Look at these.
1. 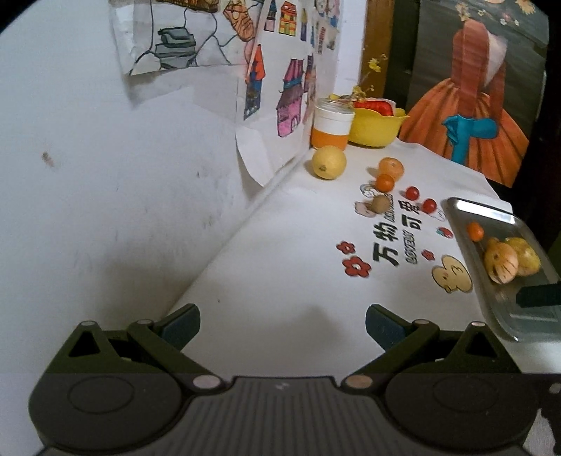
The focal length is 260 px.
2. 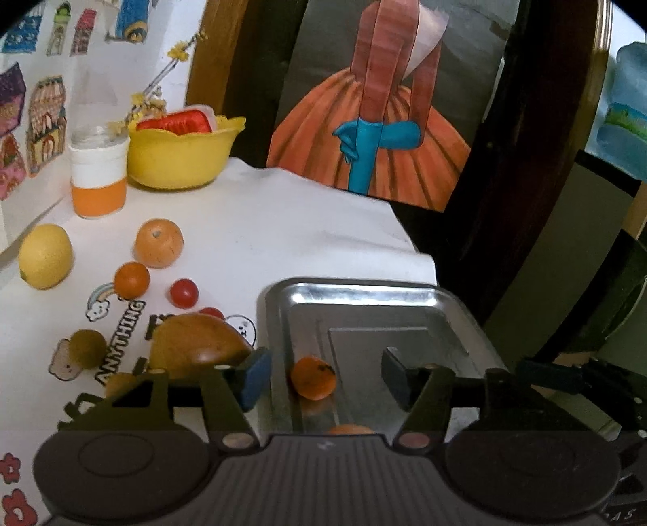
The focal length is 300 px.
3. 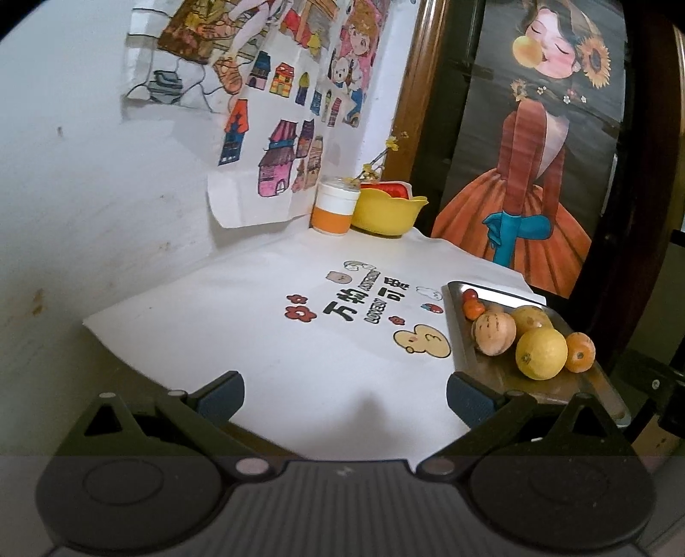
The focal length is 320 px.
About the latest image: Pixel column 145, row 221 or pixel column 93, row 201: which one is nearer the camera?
Pixel column 93, row 201
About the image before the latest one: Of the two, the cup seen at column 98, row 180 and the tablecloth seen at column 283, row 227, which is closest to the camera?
The cup
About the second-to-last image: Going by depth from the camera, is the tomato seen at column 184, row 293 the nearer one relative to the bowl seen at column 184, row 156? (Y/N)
Y
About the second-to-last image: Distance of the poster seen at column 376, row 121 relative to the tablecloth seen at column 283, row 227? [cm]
54.1 cm
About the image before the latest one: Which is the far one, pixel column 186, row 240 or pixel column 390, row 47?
Pixel column 390, row 47
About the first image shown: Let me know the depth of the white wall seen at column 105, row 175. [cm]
11.2 cm
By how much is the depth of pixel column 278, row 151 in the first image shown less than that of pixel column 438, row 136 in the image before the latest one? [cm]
44.9 cm
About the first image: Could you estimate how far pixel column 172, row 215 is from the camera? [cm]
18.1 cm
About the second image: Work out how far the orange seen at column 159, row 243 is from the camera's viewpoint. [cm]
23.8 cm
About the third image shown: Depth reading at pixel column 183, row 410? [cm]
7.9 cm
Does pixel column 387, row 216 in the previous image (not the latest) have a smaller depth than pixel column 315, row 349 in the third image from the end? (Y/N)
N
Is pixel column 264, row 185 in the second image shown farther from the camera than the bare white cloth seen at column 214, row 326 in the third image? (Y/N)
Y
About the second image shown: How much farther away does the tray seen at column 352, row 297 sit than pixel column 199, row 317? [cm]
12.6 cm
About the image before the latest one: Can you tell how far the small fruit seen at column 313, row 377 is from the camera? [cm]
18.4 cm
